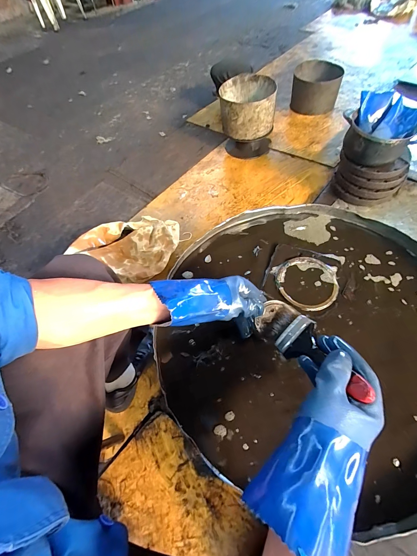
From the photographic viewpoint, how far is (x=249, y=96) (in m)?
1.423

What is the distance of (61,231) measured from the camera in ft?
4.096

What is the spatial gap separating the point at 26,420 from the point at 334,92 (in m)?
1.985

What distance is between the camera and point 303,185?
127.4 centimetres

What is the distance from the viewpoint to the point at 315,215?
0.629 metres

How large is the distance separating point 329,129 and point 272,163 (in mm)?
453

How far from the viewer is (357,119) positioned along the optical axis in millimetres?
1020

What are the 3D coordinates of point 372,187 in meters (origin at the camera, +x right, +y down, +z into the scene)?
(0.674, -0.369, 1.054)

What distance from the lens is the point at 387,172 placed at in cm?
102.7

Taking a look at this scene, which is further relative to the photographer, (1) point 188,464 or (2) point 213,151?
(2) point 213,151

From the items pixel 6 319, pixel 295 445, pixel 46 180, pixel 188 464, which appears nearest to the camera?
pixel 295 445

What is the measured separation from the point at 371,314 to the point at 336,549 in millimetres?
365

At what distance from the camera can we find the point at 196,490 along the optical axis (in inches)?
26.58

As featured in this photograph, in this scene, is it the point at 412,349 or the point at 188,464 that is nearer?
the point at 412,349

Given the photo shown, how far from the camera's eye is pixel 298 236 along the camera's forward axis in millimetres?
602

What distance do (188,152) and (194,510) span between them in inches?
61.24

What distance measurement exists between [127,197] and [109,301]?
1107 mm

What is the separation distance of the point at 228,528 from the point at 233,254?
67.1 cm

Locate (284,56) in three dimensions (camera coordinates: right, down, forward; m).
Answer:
(0.653, -1.904, 2.213)

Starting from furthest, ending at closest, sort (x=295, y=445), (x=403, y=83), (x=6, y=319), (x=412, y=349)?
(x=403, y=83) → (x=412, y=349) → (x=6, y=319) → (x=295, y=445)

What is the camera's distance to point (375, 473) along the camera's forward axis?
13.99 inches

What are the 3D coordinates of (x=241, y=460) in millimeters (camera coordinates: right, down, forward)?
(48, 266, 374)
